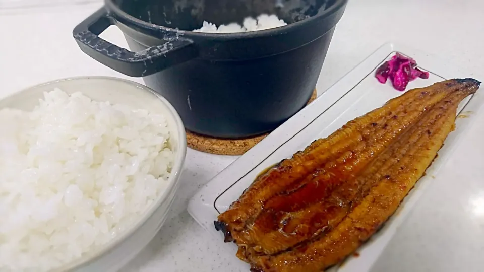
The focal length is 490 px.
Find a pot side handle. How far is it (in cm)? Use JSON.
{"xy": [125, 56], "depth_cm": 33.3}
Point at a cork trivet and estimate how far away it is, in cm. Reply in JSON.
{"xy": [226, 143], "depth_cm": 41.5}
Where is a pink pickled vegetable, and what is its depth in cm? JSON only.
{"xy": [400, 71], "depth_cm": 46.2}
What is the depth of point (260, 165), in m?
0.38
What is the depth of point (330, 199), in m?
0.35
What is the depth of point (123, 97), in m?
0.37
